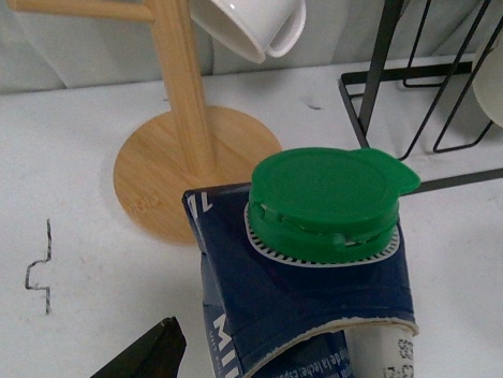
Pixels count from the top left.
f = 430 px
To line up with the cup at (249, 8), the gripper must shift left.
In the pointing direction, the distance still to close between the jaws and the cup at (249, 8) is 163mm.
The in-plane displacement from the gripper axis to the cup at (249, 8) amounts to 39mm to the left and 60mm up.
